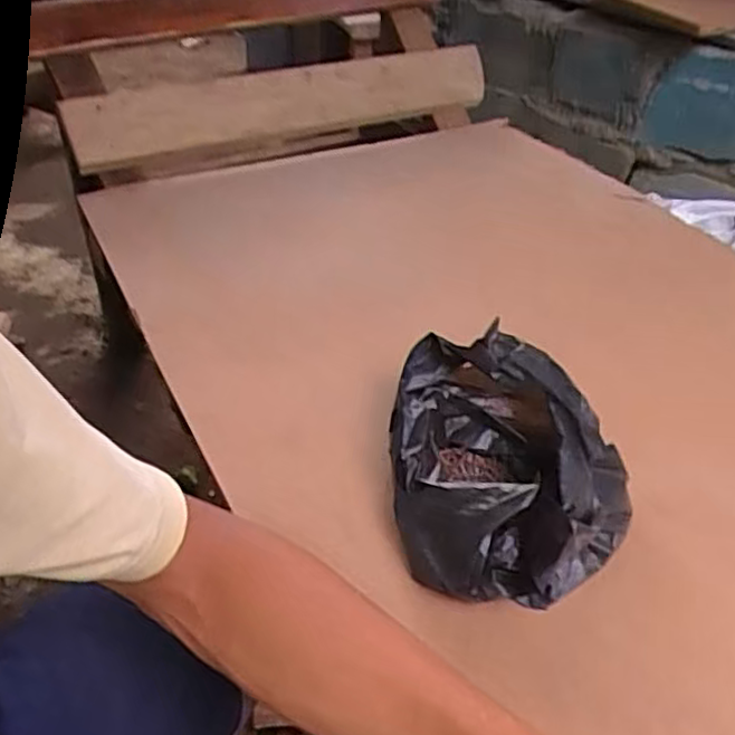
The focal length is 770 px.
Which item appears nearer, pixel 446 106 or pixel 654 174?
pixel 446 106

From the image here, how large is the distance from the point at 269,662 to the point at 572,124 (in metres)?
1.54

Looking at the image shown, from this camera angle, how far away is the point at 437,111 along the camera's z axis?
1.09 metres

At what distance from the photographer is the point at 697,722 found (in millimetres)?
457

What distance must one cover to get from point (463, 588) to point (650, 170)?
1324mm

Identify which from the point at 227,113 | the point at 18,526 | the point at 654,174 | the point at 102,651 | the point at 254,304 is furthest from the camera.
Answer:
the point at 654,174

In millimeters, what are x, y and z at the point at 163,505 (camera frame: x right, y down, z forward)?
(-99, 67, 372)

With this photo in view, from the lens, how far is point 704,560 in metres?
0.55

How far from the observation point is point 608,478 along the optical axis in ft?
1.86

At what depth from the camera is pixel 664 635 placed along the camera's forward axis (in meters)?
0.51

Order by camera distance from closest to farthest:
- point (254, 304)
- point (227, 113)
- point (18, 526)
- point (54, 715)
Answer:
point (18, 526)
point (54, 715)
point (254, 304)
point (227, 113)

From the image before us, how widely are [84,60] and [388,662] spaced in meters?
0.90

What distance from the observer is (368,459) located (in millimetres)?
624

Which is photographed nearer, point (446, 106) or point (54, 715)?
point (54, 715)

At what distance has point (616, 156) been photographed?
1.61 metres

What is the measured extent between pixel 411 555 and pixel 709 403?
1.239ft

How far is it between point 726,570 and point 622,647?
0.356ft

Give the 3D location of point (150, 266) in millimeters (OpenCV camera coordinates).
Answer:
(-230, -107, 809)

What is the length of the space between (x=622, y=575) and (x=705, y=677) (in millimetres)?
81

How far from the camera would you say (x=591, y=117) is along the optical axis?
5.357ft

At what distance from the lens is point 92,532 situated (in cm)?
33.8

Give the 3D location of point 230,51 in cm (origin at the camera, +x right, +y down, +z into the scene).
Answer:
(-42.4, -97.7, 237.3)

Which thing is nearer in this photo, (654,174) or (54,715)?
(54,715)
